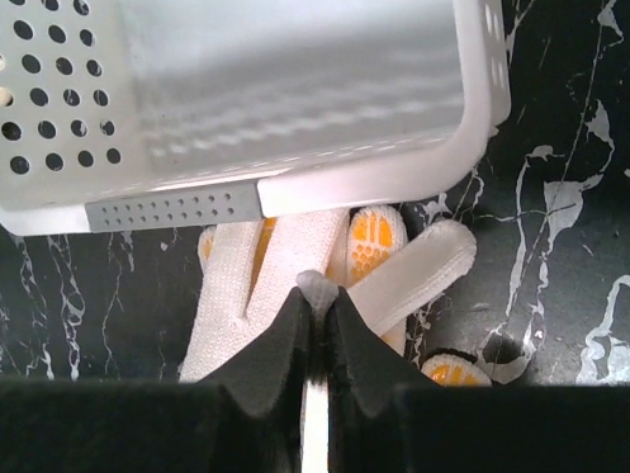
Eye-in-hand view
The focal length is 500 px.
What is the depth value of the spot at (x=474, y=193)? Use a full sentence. The picture puts the spot at (x=474, y=193) at a depth of 19.1 centimeters.
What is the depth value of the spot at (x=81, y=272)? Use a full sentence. The picture puts the spot at (x=81, y=272) at a depth of 33.8 centimeters.
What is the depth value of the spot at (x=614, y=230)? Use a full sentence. The picture puts the spot at (x=614, y=230) at a depth of 16.8 centimeters.
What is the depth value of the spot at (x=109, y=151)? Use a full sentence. The picture puts the spot at (x=109, y=151) at a depth of 26.0 centimeters.
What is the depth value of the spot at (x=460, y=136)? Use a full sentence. The picture puts the spot at (x=460, y=136) at a depth of 10.8 centimeters.
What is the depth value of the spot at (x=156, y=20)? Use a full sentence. The picture puts the spot at (x=156, y=20) at a depth of 25.1 centimeters.
